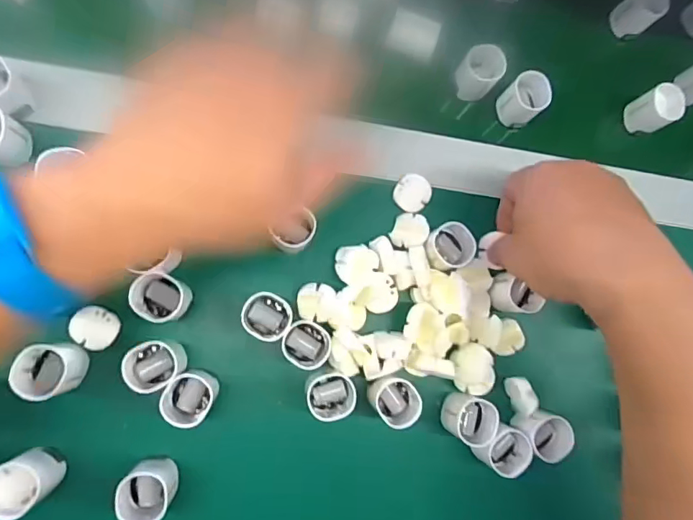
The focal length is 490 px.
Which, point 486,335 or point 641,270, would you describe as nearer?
point 641,270

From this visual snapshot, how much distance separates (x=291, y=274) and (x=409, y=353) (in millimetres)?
101

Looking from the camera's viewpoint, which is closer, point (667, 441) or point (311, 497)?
point (667, 441)

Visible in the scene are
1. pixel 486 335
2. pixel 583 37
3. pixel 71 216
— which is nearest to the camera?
pixel 71 216

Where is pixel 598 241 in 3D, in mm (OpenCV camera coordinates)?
(130, -9, 245)

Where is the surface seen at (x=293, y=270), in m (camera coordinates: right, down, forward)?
(-0.037, 0.008, 0.354)

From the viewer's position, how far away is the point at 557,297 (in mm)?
270

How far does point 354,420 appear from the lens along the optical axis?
15.22 inches

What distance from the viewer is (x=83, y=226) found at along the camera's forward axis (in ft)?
0.65

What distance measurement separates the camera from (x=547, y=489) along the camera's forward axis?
360 millimetres

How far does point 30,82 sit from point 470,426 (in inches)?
14.74

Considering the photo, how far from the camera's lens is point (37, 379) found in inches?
11.91

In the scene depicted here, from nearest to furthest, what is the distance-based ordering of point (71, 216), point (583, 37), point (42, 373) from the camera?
point (71, 216)
point (42, 373)
point (583, 37)

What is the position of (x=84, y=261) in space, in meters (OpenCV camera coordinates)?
(-0.104, 0.001, 0.200)

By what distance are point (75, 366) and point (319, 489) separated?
0.649 feet

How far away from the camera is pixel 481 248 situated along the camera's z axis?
362 mm

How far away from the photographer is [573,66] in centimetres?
51.6

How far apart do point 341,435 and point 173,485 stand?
130 millimetres

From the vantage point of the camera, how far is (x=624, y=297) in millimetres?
230

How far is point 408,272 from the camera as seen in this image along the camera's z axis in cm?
33.3

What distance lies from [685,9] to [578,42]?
106 mm

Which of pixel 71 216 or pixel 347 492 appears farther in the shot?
pixel 347 492

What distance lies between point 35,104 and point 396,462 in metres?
0.36
